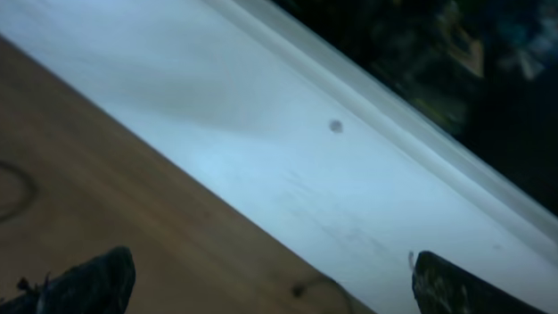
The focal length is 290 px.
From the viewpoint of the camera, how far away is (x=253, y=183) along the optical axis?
551 mm

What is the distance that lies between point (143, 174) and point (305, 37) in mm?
426

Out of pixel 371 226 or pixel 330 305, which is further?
pixel 330 305

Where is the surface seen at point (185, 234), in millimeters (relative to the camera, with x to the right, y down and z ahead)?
(-181, 150, 561)

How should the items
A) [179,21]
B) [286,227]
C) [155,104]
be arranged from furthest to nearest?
1. [286,227]
2. [155,104]
3. [179,21]

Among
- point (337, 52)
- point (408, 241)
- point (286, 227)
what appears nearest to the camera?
point (337, 52)

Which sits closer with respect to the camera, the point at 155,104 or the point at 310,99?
the point at 310,99

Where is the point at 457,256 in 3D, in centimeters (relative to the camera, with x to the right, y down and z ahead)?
(27.4, 15.3, 44.2)

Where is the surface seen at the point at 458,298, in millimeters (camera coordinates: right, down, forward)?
(46, 36, 73)

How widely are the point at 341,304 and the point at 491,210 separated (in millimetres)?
377

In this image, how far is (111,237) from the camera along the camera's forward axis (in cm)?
50.1

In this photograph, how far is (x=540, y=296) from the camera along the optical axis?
1.378 feet

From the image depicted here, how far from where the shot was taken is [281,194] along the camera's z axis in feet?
1.77

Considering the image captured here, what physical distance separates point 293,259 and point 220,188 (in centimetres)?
22.1

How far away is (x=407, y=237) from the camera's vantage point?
464 mm

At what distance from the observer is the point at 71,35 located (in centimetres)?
52.5

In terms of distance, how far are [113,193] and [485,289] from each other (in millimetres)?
600

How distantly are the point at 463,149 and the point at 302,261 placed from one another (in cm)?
40.0

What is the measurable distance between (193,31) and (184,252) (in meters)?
0.39

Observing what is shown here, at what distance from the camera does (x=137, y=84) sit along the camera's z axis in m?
0.53

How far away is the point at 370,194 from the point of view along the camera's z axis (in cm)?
44.5

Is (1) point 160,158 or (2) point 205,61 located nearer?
(2) point 205,61

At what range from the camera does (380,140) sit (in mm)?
381
